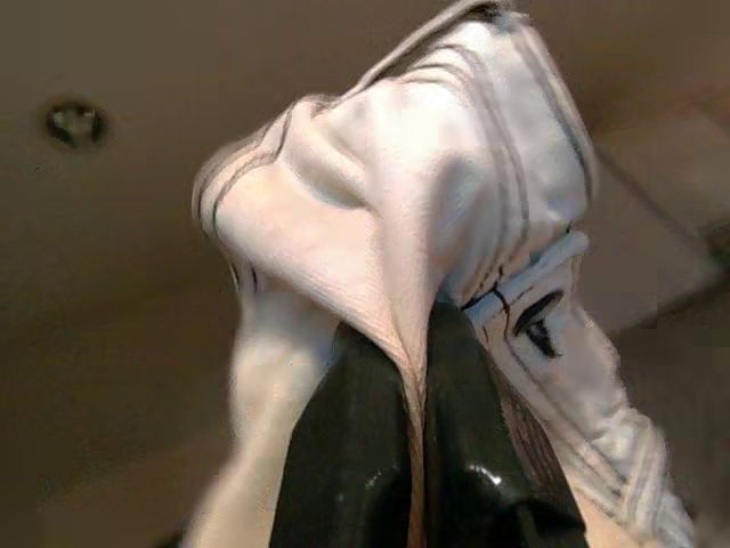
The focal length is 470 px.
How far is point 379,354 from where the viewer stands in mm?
71

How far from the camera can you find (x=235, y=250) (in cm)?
11.3

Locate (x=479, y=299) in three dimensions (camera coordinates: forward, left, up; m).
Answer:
(0.115, -0.027, -0.006)

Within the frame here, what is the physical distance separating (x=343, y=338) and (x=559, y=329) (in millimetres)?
83

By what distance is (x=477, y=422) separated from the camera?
61 mm

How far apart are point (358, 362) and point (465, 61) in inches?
3.18

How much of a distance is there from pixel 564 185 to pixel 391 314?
6.9 cm

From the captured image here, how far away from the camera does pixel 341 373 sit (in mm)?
69

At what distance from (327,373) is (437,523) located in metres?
0.026

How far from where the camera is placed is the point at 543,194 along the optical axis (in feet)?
0.371

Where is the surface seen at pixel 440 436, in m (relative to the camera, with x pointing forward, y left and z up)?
(0.063, -0.010, -0.022)

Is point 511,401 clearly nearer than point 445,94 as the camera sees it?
Yes

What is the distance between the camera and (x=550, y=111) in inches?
4.61

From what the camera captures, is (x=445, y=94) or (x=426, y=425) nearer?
(x=426, y=425)

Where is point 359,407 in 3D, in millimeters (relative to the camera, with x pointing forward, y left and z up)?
(63, 1, -18)

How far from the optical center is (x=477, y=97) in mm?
106

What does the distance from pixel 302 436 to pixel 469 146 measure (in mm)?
64

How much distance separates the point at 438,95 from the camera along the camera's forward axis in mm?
103

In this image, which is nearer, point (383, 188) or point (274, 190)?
point (383, 188)

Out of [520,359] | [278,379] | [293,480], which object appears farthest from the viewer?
[520,359]

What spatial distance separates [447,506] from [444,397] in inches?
0.54

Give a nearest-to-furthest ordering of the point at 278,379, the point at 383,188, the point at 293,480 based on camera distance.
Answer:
the point at 293,480 → the point at 383,188 → the point at 278,379

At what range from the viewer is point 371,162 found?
0.092m
